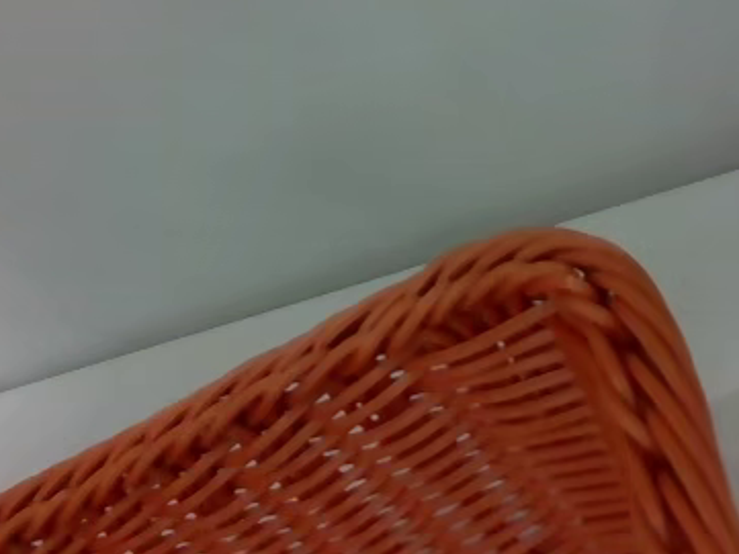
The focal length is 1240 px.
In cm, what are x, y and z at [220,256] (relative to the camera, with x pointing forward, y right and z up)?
(49.1, -5.9, 0.8)

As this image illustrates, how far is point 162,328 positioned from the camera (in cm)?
54.5

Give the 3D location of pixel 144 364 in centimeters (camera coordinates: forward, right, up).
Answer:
(56.0, -10.0, -3.9)

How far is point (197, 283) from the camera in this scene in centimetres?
51.1

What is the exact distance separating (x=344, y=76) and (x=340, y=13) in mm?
27

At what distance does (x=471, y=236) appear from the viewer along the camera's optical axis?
0.46 metres

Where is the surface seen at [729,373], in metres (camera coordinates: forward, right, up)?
(0.347, 0.102, -0.027)

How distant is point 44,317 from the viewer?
21.71 inches

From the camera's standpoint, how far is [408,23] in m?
0.37

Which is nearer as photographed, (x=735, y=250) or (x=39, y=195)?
(x=735, y=250)

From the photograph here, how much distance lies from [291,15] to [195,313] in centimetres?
18.7

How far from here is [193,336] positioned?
54.8 centimetres

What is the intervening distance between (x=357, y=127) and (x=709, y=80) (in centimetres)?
11.7

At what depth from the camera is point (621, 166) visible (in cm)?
40.9

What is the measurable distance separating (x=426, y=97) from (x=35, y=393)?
0.974 ft

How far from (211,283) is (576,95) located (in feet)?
0.62

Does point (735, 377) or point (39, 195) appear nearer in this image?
point (735, 377)

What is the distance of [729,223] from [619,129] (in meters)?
0.05

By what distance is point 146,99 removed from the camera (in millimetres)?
422

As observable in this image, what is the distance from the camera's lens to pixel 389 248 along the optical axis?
47.0 centimetres
